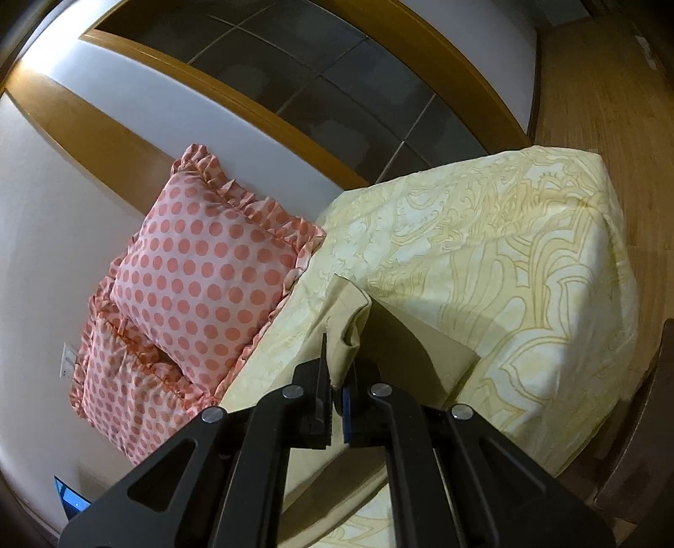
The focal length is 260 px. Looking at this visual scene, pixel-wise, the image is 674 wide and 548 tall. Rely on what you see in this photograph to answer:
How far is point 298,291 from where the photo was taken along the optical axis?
40.5 cm

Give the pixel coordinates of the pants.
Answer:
(350, 321)

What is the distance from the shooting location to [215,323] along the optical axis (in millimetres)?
443

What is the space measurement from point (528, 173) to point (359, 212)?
0.851 feet

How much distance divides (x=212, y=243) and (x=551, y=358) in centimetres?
49.9

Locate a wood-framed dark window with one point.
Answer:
(320,76)

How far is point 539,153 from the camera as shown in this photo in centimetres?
11.5

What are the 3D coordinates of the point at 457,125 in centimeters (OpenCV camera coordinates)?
(71.3, -87.4, 123.0)

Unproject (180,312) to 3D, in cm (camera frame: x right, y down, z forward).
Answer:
(-30.1, 7.2, 43.7)

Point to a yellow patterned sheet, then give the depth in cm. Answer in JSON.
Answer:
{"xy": [506, 261], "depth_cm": 11.7}

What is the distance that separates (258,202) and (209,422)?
21.34 inches

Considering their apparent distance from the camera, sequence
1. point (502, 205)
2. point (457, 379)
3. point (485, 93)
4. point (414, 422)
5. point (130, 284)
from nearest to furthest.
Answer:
point (414, 422) < point (457, 379) < point (502, 205) < point (130, 284) < point (485, 93)

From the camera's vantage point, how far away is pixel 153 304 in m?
0.438

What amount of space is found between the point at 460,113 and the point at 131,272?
5.563ft

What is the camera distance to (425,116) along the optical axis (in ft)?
3.779

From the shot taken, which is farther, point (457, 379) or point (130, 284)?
point (130, 284)

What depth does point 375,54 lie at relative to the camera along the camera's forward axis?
3.339ft

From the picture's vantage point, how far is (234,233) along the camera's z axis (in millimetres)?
455

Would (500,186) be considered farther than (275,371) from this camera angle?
No

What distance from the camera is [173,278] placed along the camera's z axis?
0.439 m
